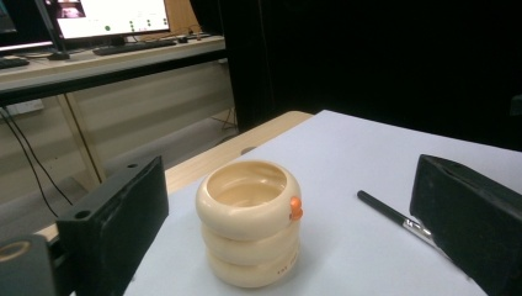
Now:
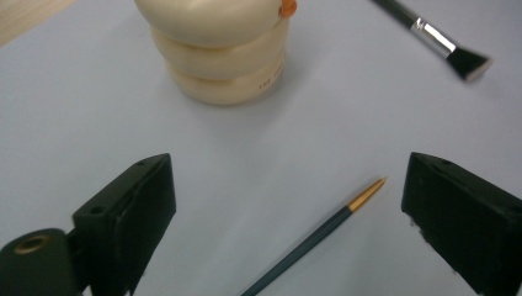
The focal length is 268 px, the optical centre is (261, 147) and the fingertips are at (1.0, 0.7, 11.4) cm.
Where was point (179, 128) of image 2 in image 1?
out of view
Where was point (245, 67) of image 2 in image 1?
[266, 255]
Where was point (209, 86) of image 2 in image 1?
[238, 270]
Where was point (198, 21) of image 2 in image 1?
[235, 222]
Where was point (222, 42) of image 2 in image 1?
[249, 236]
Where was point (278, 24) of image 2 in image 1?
[290, 224]
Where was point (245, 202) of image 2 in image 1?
out of view
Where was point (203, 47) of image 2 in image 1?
[236, 239]
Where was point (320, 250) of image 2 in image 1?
out of view
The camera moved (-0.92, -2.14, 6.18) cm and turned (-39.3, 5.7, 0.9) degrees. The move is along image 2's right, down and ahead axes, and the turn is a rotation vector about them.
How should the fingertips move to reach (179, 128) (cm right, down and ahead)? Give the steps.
Match in image 1: out of view, so can't triangulate
Depth: about 21.9 cm
Right of the camera = (x - centre x) * depth / focal length = (179 - 261) * 21.9 / 268 = -6.7 cm
Down from the camera = (y - centre y) * depth / focal length = (128 - 147) * 21.9 / 268 = -1.6 cm
From the fingertips = (right, down, depth) - fingertips = (-6.7, -1.6, 21.9) - (1.0, 0.7, 11.4) = (-7.7, -2.3, 10.5) cm
Between the fingers? no
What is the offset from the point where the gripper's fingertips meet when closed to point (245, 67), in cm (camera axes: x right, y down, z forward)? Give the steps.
Match in image 1: (266, 255)
Lens distortion: small
With the camera's turn undone = (266, 255) rotated by (39.3, -5.7, -0.9) degrees = (239, 63)
Disparity in x = 239 - 245 = -6 px, too small to triangulate
Depth: about 18.2 cm
Right of the camera = (x - centre x) * depth / focal length = (245 - 261) * 18.2 / 268 = -1.1 cm
Down from the camera = (y - centre y) * depth / focal length = (67 - 147) * 18.2 / 268 = -5.4 cm
From the fingertips = (right, down, depth) - fingertips = (-1.1, -5.4, 18.2) - (1.0, 0.7, 11.4) = (-2.1, -6.1, 6.8) cm
Between the fingers? no
